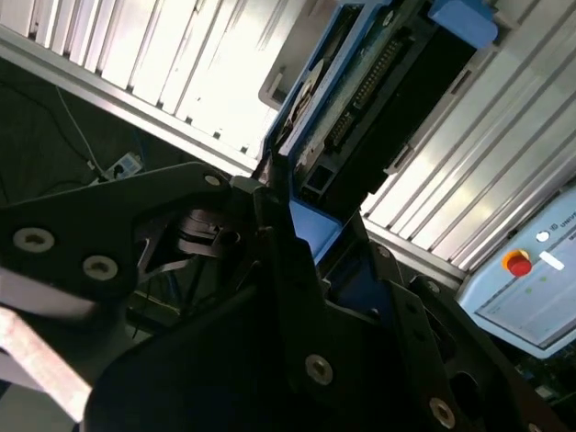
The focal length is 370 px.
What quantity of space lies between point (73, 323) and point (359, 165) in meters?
0.086

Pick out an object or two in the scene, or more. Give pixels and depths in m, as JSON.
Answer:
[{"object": "disk", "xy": [378, 79], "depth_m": 0.106}]

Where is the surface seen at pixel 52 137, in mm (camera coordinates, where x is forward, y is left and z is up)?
(1304, 855, 286)

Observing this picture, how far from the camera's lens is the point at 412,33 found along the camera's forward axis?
3.91 inches

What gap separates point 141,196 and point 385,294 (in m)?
0.067

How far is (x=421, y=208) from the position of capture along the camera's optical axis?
1.692ft

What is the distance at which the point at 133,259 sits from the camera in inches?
2.76

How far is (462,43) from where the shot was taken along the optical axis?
0.313 feet

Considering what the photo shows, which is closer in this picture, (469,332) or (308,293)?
(308,293)

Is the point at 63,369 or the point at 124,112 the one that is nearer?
the point at 63,369

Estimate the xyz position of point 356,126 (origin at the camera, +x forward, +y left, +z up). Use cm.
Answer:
(11.2, -2.1, 2.7)

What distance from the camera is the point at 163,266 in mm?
101

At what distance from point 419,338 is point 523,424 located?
0.086 feet

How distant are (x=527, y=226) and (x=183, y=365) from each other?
1.815 ft

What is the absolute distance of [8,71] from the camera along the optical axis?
1195 millimetres

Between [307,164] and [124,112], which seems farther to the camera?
[124,112]

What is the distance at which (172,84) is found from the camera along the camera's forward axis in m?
0.438

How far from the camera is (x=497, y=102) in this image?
442 millimetres
